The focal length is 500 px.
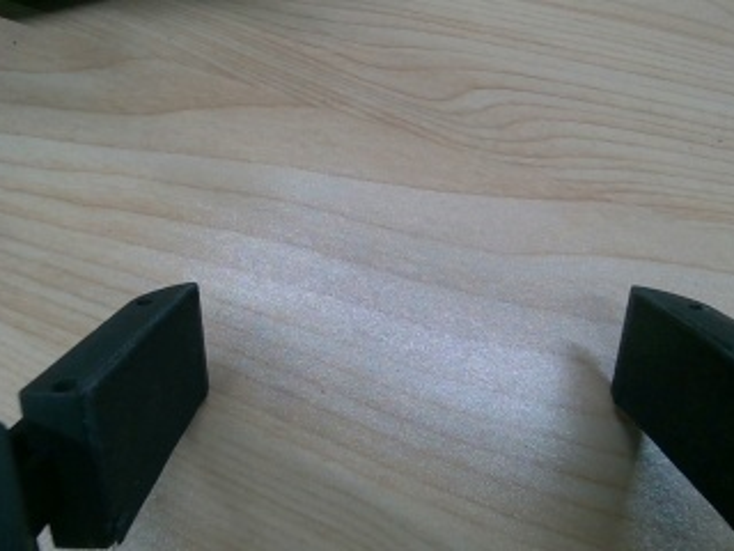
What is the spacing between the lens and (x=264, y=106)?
0.618 ft

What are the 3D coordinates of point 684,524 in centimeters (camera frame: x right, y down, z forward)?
(7.4, 5.8, 11.6)

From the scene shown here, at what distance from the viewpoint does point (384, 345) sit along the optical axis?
14.1 centimetres

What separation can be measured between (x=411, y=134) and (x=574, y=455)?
118mm

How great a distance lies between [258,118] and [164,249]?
2.47 inches

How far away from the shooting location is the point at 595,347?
0.469 feet

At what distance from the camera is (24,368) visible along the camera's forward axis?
13.6cm

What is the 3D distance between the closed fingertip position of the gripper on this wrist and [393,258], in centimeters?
4.5

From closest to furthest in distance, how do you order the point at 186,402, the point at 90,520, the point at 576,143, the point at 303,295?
the point at 90,520 → the point at 186,402 → the point at 303,295 → the point at 576,143

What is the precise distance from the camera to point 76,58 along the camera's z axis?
0.20 m

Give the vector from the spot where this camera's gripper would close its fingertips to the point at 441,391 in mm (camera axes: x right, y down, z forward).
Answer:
(12, 25, 23)

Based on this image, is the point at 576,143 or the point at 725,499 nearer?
the point at 725,499

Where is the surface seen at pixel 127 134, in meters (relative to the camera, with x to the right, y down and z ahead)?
(-0.087, -0.051, 0.179)

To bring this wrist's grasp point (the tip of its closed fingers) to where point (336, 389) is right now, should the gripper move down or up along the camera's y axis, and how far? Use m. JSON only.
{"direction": "down", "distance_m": 0.024}

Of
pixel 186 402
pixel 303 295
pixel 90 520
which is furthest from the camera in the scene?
pixel 303 295

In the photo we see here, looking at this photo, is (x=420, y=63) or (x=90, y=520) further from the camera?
(x=420, y=63)

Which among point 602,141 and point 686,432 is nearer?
point 686,432

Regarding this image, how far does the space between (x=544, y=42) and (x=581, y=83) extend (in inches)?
1.08

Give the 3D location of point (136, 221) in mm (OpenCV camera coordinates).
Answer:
(-74, -17, 160)

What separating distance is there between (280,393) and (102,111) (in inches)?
5.14

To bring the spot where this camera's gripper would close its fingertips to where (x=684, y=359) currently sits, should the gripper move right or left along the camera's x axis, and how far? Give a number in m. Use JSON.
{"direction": "right", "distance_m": 0.045}

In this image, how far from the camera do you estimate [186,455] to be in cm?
12.5

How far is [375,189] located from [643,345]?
99mm

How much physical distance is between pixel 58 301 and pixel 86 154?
58 mm

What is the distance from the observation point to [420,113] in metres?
0.19

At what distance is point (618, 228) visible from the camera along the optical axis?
16.4 cm

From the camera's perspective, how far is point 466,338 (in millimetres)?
143
